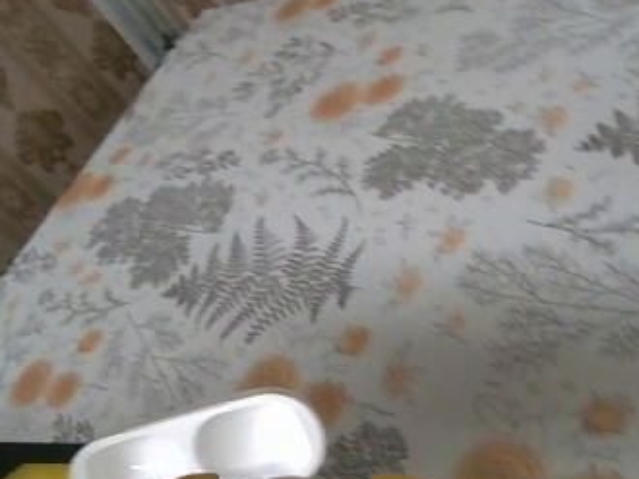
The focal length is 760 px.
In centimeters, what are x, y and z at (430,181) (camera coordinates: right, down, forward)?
(6.7, -3.6, 46.5)

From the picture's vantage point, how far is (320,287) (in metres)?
0.456

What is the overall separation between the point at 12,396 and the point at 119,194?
19.5cm

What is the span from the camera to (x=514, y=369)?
1.173 ft

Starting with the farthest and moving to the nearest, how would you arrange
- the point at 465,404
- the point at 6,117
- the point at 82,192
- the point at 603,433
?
the point at 6,117, the point at 82,192, the point at 465,404, the point at 603,433

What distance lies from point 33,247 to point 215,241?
230mm

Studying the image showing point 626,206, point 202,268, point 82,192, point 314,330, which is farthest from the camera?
point 82,192

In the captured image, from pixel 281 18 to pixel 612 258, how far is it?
44.0 centimetres

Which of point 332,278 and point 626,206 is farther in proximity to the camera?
point 332,278

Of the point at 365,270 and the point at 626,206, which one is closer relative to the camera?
the point at 626,206

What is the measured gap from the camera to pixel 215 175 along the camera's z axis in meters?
0.594

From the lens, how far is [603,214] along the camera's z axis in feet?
1.270

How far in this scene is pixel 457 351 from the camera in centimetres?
37.9

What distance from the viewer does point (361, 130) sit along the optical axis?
1.756 feet

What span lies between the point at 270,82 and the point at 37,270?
0.258 m

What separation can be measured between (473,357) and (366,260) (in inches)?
3.99

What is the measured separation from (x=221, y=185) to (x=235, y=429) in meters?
0.427

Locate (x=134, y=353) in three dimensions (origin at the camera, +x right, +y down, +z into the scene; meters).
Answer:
(-0.125, 0.077, 0.506)

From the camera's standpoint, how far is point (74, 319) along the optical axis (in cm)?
57.0

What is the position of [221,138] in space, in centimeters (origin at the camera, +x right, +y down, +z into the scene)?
(-8.1, -8.4, 62.4)

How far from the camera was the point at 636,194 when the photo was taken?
0.384 metres

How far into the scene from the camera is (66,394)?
51.5cm
